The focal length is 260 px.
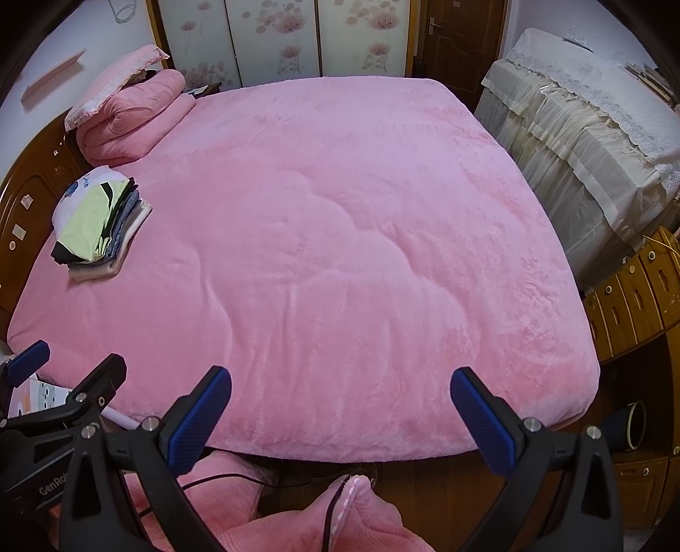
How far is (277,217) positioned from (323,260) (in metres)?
0.169

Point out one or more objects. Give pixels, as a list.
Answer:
- cloth-draped cabinet (586, 123)
- dark door (457, 38)

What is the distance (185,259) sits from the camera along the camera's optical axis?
52.2cm

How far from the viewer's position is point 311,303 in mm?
455

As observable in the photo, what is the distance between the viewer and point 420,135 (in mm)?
752

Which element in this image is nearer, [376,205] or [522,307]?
[522,307]

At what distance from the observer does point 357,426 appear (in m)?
0.362

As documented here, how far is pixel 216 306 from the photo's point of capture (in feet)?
1.514

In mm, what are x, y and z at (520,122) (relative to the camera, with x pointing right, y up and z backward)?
(1037, 983, -1014)

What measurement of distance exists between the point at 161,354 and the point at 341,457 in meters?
0.387

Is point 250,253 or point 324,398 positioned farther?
point 250,253

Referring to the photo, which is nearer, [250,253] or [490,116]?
[250,253]

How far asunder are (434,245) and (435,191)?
18.6 cm

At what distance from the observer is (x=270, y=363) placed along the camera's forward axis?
1.333 feet

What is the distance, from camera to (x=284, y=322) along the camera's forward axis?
43.9cm

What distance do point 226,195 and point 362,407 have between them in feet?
2.001

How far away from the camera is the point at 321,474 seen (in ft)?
2.255

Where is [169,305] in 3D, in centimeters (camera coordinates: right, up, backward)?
(-36.7, -3.0, -46.7)
